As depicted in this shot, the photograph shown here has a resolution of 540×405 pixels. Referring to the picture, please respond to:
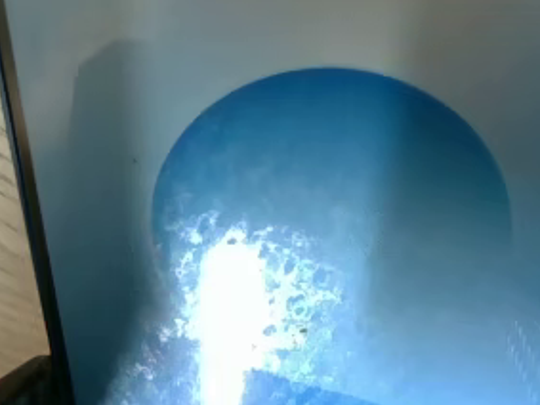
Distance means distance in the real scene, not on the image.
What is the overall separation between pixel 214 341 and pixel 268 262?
1.4 cm

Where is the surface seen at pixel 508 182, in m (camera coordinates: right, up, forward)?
(0.027, 0.002, 0.067)

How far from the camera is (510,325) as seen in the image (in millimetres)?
75

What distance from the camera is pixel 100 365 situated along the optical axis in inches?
3.36

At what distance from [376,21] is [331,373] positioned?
0.045 metres

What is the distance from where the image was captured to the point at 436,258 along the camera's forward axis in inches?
2.83

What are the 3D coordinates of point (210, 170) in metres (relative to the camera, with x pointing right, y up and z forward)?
(-0.006, 0.004, 0.070)

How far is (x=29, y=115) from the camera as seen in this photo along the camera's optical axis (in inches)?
2.77

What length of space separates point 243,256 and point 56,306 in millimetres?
26

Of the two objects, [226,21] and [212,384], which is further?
[212,384]

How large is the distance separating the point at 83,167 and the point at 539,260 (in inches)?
2.12

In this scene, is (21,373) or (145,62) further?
(21,373)

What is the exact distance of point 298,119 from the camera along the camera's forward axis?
0.066 m

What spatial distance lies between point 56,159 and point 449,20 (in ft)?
0.150

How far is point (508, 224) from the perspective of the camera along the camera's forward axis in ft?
0.227

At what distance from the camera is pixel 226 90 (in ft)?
0.216

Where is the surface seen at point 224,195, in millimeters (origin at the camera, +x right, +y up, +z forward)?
(-5, 1, 71)

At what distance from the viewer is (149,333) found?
0.268 feet

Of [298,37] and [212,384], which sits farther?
[212,384]

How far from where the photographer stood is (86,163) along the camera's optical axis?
7.2cm
